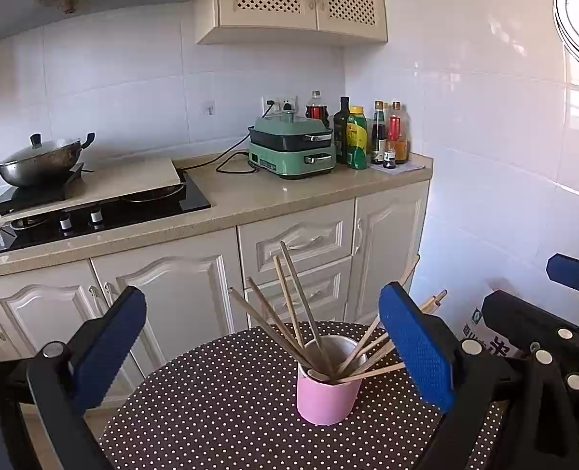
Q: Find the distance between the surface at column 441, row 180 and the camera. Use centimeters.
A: About 104.7 cm
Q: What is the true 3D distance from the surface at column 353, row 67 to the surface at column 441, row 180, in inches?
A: About 27.5 in
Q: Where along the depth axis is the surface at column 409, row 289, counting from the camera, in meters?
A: About 1.354 m
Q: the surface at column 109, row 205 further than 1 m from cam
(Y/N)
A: N
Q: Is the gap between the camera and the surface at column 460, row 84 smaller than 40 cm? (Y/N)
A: N
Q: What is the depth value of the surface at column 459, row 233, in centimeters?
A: About 102.5 cm
